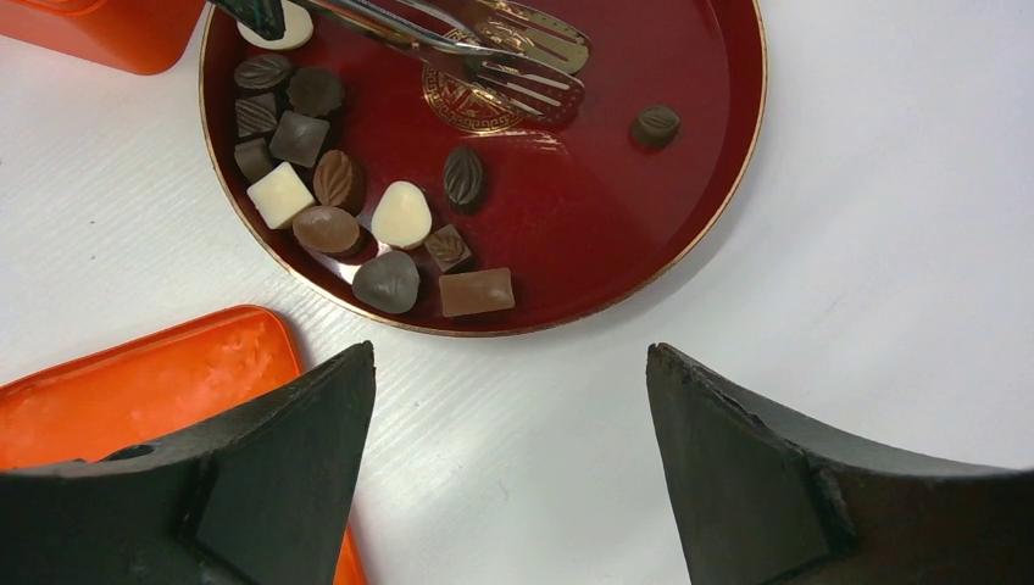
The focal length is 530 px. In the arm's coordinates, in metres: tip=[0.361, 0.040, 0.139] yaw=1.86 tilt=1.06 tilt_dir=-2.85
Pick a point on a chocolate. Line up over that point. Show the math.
Chocolate: pixel (401, 213)
Where the gripper would land: (510, 369)
Offset right in the picture ~ -0.056 m
Offset up in the picture ~ 0.077 m
Picture right, in the arm's axes = (cos(yaw), sin(yaw)) = (cos(1.86), sin(1.86)) = (-0.285, 0.958)
Picture up, in the arm's axes = (-sin(yaw), cos(yaw)) = (-0.958, -0.285)
Move = offset right * picture right + offset up * picture up = -0.056 * (-0.285, 0.958) + 0.077 * (-0.958, -0.285) = (-0.058, -0.076) m
Target = tip + move = (0.361, 0.040) + (-0.058, -0.076) = (0.303, -0.036) m
Length of the move = sqrt((-0.058)**2 + (-0.076)**2) = 0.096 m
Lined up before moving (within 0.02 m)? 0.096 >= 0.02, so no
